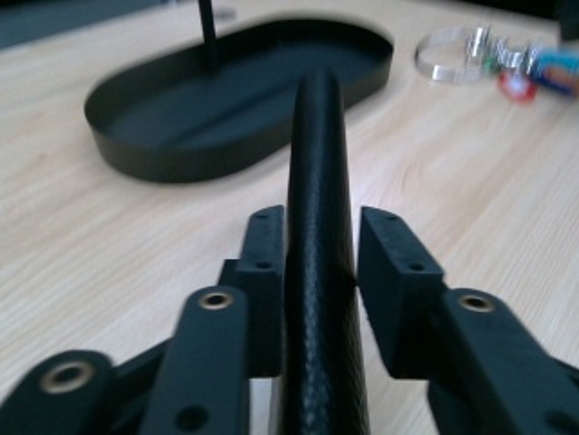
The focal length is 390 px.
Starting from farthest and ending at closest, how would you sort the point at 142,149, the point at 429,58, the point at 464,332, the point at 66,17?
the point at 66,17
the point at 429,58
the point at 142,149
the point at 464,332

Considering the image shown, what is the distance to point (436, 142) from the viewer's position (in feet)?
1.005

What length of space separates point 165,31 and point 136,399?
0.512 metres

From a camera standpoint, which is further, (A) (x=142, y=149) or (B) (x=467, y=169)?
(B) (x=467, y=169)

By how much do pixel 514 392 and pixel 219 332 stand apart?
0.135ft

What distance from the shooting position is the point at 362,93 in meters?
0.343

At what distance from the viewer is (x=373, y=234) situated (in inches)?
3.60

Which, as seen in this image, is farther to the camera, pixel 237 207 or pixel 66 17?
pixel 66 17

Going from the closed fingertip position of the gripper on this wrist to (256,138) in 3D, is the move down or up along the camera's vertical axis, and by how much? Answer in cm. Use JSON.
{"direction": "up", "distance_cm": 6.1}

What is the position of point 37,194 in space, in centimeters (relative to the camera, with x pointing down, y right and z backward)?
(-1.5, -16.9, -26.0)

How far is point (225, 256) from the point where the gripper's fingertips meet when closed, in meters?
0.120

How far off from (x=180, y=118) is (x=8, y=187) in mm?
136

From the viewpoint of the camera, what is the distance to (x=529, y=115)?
0.337 metres

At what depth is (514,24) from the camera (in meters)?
0.502

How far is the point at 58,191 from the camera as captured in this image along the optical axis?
26.3 cm

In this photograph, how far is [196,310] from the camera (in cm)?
6.6

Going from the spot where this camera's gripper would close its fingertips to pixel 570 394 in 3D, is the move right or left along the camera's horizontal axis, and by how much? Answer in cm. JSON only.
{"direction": "right", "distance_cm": 2.7}

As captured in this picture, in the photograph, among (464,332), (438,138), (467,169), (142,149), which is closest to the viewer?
(464,332)

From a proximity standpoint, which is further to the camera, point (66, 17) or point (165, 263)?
point (66, 17)

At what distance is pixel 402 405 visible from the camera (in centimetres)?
16.6

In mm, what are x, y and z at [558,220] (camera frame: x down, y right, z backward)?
(2, 168, -245)

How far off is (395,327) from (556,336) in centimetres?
15.7

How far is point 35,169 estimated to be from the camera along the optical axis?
280 mm

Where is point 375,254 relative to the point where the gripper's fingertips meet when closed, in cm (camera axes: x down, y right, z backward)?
(0.1, 1.1, 2.5)

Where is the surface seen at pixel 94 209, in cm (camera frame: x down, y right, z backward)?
(-0.5, -12.5, -25.1)

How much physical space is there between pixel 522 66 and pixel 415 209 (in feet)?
0.770

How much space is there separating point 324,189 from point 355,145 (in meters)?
0.188
